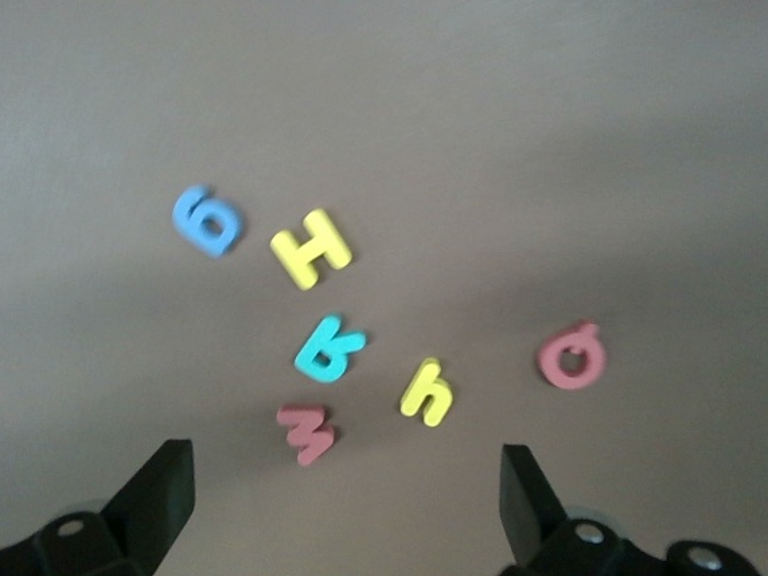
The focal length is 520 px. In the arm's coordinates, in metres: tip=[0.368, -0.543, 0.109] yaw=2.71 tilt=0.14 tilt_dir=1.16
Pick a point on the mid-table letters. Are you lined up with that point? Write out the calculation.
Mid-table letters: at (322, 349)
Spot straight below the gripper: (360, 342)
Offset right in the image ≈ -0.019 m
Offset up in the image ≈ -0.003 m
Image right, in the arm's axes = (cos(yaw), sin(yaw)) = (cos(2.71), sin(2.71)) = (-0.908, 0.418)
Image up, in the arm's axes = (-sin(yaw), cos(yaw)) = (-0.418, -0.908)
Move = offset right × image right + offset up × image up = -0.019 × (-0.908, 0.418) + (-0.003) × (-0.418, -0.908) = (0.019, -0.005) m
New position = tip + move = (0.368, -0.543) + (0.019, -0.005) = (0.387, -0.548) m
Distance to move = √(0.019² + (-0.005)²) = 0.01965 m
Lined up (within 0.02 m)? 0.01965 < 0.02, so yes
